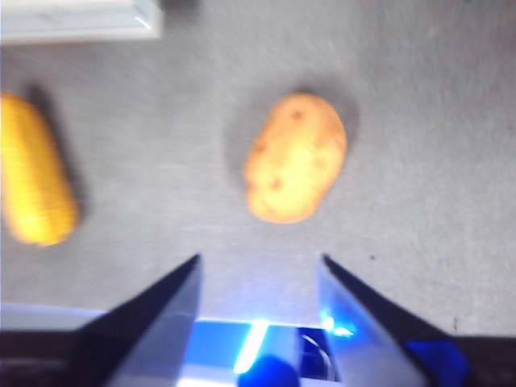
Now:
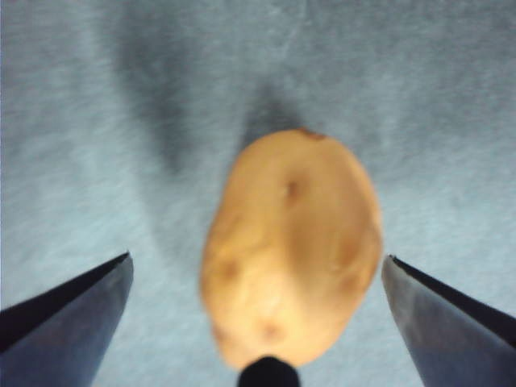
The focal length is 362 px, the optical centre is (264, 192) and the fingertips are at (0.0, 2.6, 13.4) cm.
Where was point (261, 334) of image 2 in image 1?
[270, 184]
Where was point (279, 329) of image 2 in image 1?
[280, 181]
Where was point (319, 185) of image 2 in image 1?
[310, 113]
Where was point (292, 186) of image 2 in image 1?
[297, 113]
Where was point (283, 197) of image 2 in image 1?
[292, 116]
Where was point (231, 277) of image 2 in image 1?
[261, 151]
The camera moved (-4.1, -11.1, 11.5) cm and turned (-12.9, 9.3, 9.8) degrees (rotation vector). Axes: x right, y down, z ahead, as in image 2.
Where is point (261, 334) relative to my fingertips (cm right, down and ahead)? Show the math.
In image 1: (270, 184)
Lens distortion: small
With the camera's turn undone = (270, 184) rotated by (12.9, -9.3, -9.8) degrees = (201, 105)
Shift in y = 105 − 334 = -229 px
Pixels from centre = 105 − 192 = -87 px
Depth = (focal length × move down − pixels from centre × move ahead) / shift = (362 × (-11.1) − (-87) × 11.5) / (-229) = (-4018.2 − (-1000.5)) / (-229) = -3017.7 / (-229) = 13.2 cm
Right of the camera = (x − centre x) × depth / focal length = (261 − 264) × 13.2 / 362 = -0.1 cm
Down from the camera = (y − centre y) × depth / focal length = (334 − 192) × 13.2 / 362 = 5.2 cm
Offset = (right, down, depth) − fingertips = (-0.1, 5.2, 13.2) − (0.0, 2.6, 13.4) = (-0.1, 2.6, -0.2) cm
Between the fingers? no
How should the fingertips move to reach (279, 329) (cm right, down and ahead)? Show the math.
In image 1: (280, 181)
Lens distortion: small
With the camera's turn undone = (280, 181) rotated by (12.9, -9.3, -9.8) degrees = (211, 100)
Shift in y = 100 − 329 = -229 px
Pixels from centre = 100 − 192 = -92 px
Depth = (focal length × move down − pixels from centre × move ahead) / shift = (362 × (-11.1) − (-92) × 11.5) / (-229) = (-4018.2 − (-1058)) / (-229) = -2960.2 / (-229) = 12.9 cm
Right of the camera = (x − centre x) × depth / focal length = (279 − 264) × 12.9 / 362 = 0.5 cm
Down from the camera = (y − centre y) × depth / focal length = (329 − 192) × 12.9 / 362 = 4.9 cm
Offset = (right, down, depth) − fingertips = (0.5, 4.9, 12.9) − (0.0, 2.6, 13.4) = (0.5, 2.3, -0.5) cm
Between the fingers? no
